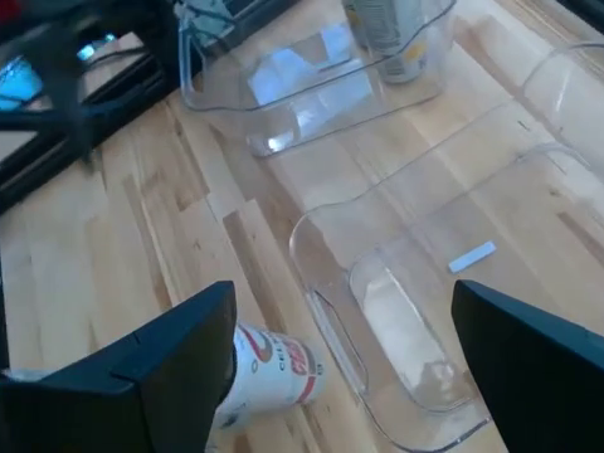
What is the distance between the camera and the spot at pixel (19, 105) (cm)? A rough figure will do. Answer: 67 centimetres.
Give me the direct distance from the spot at pixel (11, 296) to the spot at pixel (301, 229). In cm, please. A rough figure will do. Answer: 40 centimetres.
For my depth test, please say which of the spot at pixel (464, 329) and the spot at pixel (301, 229) is the farther object. Answer: The spot at pixel (301, 229).
